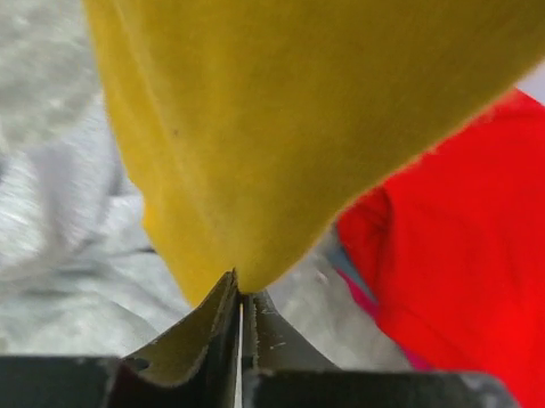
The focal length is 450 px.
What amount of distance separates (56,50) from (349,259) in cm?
26.6

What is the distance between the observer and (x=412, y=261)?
0.267m

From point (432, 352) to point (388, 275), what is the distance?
5.5 centimetres

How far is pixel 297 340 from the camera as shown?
0.296 feet

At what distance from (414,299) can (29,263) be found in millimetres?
213

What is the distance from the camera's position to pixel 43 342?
0.817ft

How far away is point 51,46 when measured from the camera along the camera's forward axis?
339mm

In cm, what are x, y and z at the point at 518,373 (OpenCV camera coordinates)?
(15.0, 10.3, 26.8)

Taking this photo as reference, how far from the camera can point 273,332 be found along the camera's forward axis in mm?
93

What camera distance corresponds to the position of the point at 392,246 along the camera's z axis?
0.265 metres

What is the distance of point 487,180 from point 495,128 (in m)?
0.046

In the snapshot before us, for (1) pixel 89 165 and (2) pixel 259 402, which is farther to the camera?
(1) pixel 89 165

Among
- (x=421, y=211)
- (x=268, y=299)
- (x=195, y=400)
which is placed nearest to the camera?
(x=195, y=400)

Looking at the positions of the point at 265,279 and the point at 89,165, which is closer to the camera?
the point at 265,279

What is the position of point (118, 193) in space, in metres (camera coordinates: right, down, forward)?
(-0.099, -0.007, 0.285)

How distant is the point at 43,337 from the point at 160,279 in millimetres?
74

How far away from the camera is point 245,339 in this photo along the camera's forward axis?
0.300 ft

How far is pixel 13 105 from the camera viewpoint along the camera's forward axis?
1.026ft

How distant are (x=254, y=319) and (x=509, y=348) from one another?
23.7 centimetres

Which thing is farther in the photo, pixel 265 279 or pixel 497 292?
pixel 497 292

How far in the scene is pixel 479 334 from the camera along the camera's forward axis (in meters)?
0.272

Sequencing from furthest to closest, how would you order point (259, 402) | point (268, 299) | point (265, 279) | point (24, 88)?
point (24, 88), point (265, 279), point (268, 299), point (259, 402)

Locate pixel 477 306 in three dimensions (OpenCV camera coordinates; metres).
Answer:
(0.127, 0.064, 0.276)
